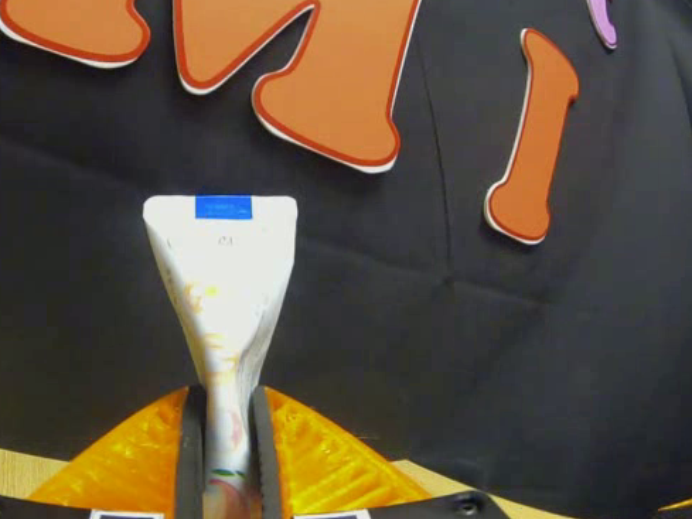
(1) How far is the spot at pixel (474, 219) from where the picture was taken?
Solution: roughly 51.4 centimetres
(2) The spot at pixel (350, 195) — depth?
Solution: roughly 41.1 centimetres
(3) If I'm looking through this camera, how far away is the spot at pixel (239, 64)?
Solution: roughly 31.8 centimetres
